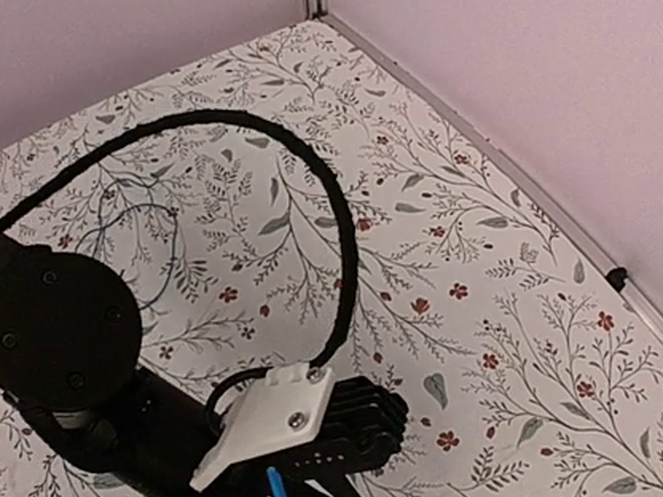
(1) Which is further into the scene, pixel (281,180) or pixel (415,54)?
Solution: Pixel (415,54), it's more distant.
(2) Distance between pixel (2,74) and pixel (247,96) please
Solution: It comes to 36 cm.
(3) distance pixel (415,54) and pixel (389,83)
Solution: Just about 6 cm.
